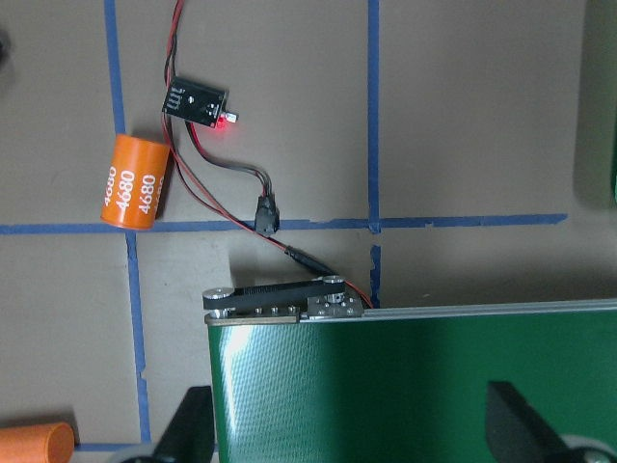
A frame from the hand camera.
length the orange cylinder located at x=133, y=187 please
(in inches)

The real-world length of the orange cylinder located at x=133, y=187 comes to approximately 3 in.

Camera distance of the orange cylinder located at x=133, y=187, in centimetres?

The orange cylinder located at x=133, y=187 lies at roughly 40 cm from the camera.

